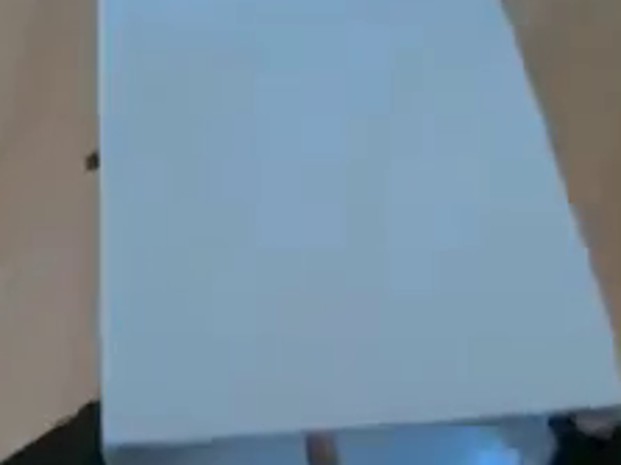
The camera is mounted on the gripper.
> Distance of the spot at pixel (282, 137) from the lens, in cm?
10.1 cm or so.
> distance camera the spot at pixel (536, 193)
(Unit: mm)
98 mm.
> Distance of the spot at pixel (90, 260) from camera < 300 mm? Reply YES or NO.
YES
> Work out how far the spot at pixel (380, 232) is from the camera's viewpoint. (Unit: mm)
Around 94 mm.
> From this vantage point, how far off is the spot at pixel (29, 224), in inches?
About 6.1 in.
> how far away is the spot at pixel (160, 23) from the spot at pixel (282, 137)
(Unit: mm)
24 mm
